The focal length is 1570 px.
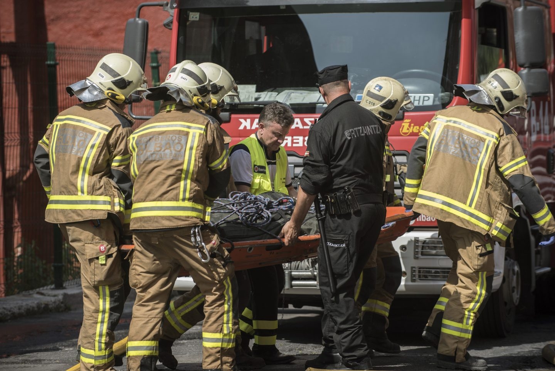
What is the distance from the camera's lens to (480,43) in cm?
1313

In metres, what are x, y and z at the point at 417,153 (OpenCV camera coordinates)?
(0.96, -0.22, 10.74)

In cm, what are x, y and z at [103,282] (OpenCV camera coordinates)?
(-106, 59, 956)

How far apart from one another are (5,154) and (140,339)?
8858 mm

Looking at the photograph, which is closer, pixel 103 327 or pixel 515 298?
pixel 103 327

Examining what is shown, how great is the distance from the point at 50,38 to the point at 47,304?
24.7ft

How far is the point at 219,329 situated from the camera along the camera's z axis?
30.5ft

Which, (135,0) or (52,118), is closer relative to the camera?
(52,118)

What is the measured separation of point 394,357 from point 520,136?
10.6 ft

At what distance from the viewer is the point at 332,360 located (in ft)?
34.2

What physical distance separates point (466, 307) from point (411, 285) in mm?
2049

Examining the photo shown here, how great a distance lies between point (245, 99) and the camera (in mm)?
13359

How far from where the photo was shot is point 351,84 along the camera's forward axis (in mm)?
12930

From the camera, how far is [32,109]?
699 inches

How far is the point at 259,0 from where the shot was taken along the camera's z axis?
13.4 m

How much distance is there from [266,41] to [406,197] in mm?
3042

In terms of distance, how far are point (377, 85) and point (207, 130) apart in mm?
2711

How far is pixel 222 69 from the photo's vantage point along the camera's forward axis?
1126cm

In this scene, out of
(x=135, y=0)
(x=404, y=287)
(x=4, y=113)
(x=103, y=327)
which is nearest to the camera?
(x=103, y=327)

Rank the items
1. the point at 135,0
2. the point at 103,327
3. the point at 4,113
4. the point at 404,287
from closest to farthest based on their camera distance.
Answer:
the point at 103,327
the point at 404,287
the point at 4,113
the point at 135,0

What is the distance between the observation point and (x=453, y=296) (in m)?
10.5

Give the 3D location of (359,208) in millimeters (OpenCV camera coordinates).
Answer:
(512, 145, 9812)

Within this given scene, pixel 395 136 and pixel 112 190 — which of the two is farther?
pixel 395 136
